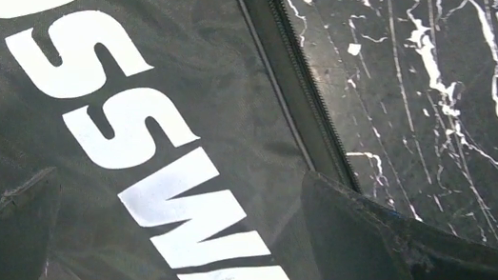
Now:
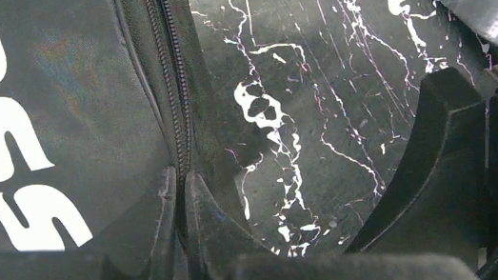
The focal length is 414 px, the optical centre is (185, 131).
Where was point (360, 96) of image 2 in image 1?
[446, 216]
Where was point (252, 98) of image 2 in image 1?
hidden
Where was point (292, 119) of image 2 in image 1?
hidden
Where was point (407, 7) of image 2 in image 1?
out of view
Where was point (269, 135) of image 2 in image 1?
hidden
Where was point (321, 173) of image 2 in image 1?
out of view
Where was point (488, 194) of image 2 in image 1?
out of view
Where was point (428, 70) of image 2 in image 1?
out of view
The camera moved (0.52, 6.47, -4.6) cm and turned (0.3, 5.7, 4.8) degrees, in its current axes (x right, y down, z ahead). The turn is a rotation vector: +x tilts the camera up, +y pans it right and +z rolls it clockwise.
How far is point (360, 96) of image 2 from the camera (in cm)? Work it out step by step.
Match in image 1: (446, 216)
Lens distortion: small
Without the rotation = (446, 216) rotated by (-0.3, -5.7, -4.8) degrees = (398, 194)
Disparity in y = 194 − 96 = 98 px
Pixels from centre = 194 − 131 = 63 px
Depth = (focal length × move down − pixels from centre × move ahead) / disparity = (414 × 6.47 − 63 × (-4.6)) / 98 = (2678.58 − (-289.8)) / 98 = 2968.38 / 98 = 30.3 cm
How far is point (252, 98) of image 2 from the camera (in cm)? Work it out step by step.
Match in image 1: hidden, so can't triangulate
Depth by eye ≈ 28.1 cm
